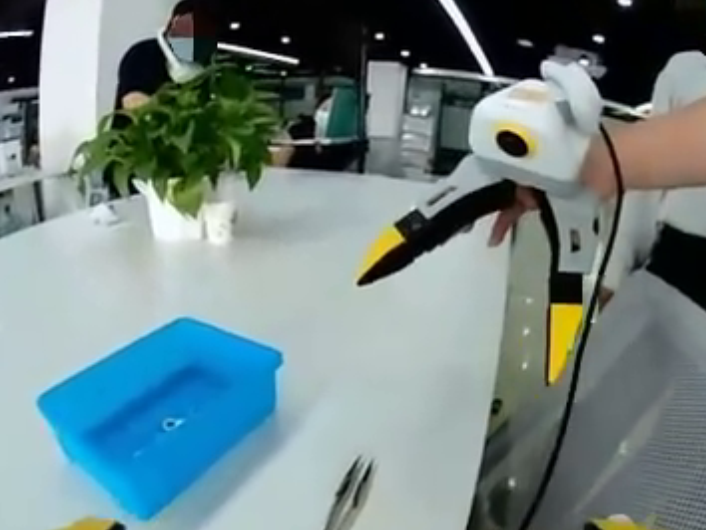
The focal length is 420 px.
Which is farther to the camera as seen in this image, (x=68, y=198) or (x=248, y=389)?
(x=68, y=198)

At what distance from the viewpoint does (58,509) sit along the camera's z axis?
0.646 ft

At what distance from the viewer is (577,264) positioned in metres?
0.24

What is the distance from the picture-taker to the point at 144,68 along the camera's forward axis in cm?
127.6

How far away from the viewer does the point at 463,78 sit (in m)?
4.83

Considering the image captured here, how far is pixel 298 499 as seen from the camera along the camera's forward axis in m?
0.24

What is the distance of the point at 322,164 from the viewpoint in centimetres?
199.9

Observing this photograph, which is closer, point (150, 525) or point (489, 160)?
point (150, 525)

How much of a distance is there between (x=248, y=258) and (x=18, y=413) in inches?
17.66

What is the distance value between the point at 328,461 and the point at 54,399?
0.21 m

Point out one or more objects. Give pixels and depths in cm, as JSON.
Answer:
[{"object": "tweezers", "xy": [340, 525], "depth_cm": 22.5}]

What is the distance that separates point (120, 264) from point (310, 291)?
1.142ft

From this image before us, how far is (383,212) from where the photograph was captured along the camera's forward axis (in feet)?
3.65

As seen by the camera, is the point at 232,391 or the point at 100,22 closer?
the point at 232,391

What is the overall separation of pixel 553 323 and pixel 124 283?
0.56 m

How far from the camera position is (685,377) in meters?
0.22

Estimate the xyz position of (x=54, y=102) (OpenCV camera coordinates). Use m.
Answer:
(-2.320, -1.427, 2.575)

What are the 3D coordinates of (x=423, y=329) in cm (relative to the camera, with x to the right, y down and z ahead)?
(8.3, 7.4, 48.3)
